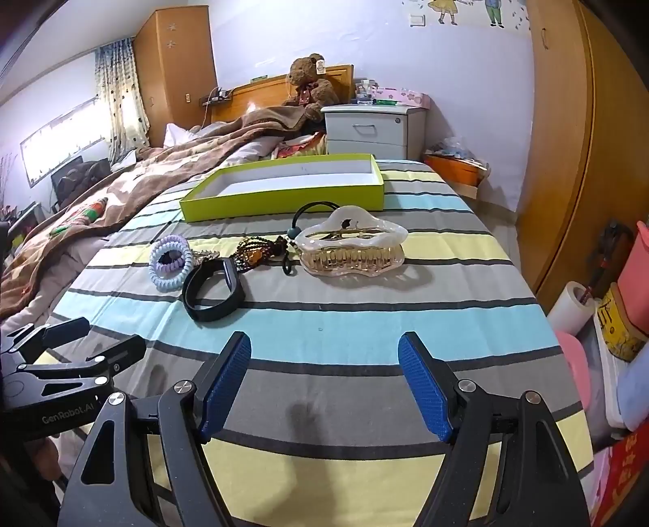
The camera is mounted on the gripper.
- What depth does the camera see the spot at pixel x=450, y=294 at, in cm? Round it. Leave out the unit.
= 18
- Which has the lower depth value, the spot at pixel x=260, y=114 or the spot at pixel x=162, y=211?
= spot at pixel x=162, y=211
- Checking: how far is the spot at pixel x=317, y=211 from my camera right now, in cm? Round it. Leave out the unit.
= 30
